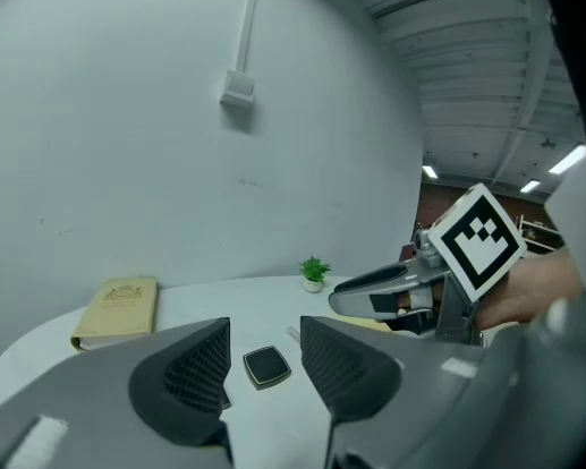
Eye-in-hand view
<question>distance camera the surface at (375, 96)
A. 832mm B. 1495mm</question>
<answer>A. 832mm</answer>
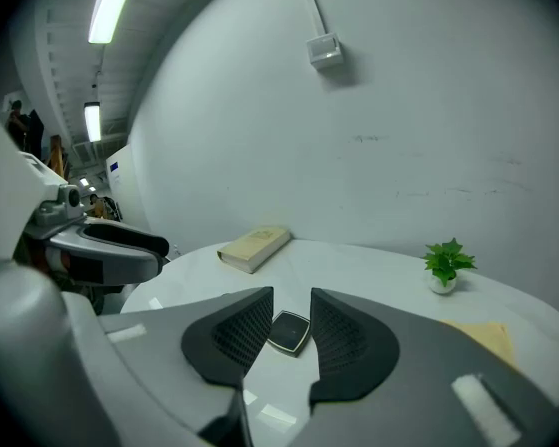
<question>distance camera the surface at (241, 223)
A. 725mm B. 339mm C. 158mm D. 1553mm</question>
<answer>A. 725mm</answer>
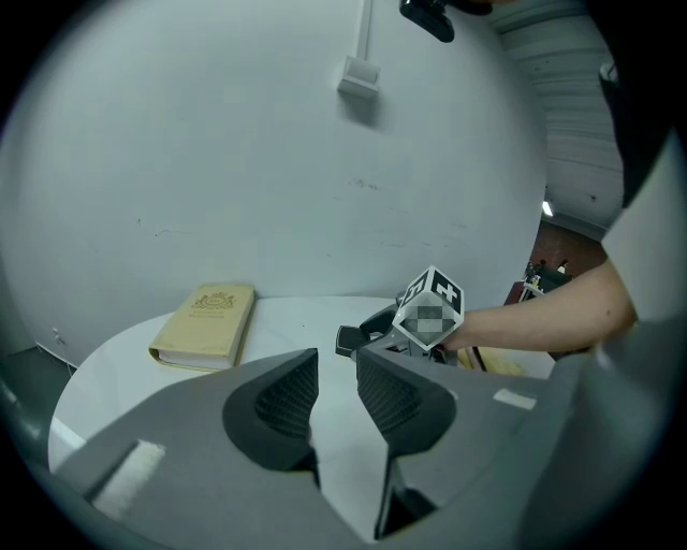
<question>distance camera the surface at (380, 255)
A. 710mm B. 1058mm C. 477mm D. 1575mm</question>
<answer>C. 477mm</answer>
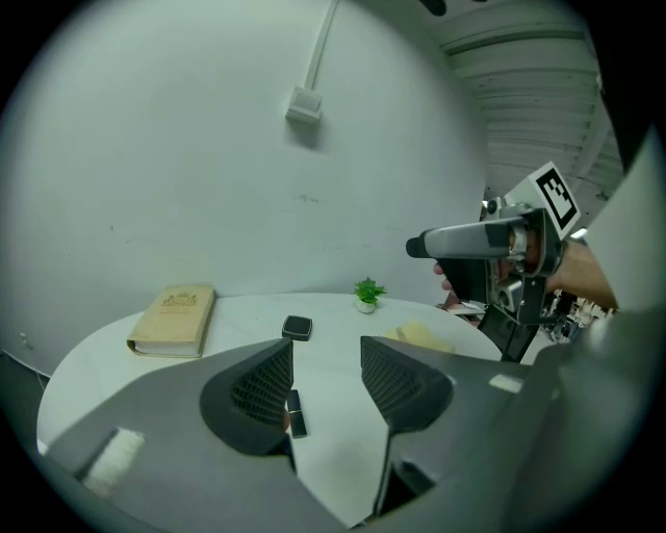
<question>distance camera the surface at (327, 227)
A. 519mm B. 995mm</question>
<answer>A. 519mm</answer>
